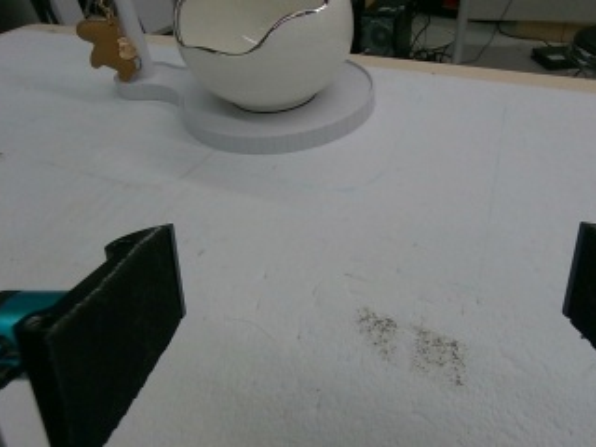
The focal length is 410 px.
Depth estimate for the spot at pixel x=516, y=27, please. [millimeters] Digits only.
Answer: 2100
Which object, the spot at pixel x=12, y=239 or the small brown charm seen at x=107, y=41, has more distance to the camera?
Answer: small brown charm seen at x=107, y=41
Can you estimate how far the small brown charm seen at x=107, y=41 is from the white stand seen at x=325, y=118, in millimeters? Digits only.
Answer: 211
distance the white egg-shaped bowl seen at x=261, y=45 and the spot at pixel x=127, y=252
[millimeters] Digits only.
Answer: 220
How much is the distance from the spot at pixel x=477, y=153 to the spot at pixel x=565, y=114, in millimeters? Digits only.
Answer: 98
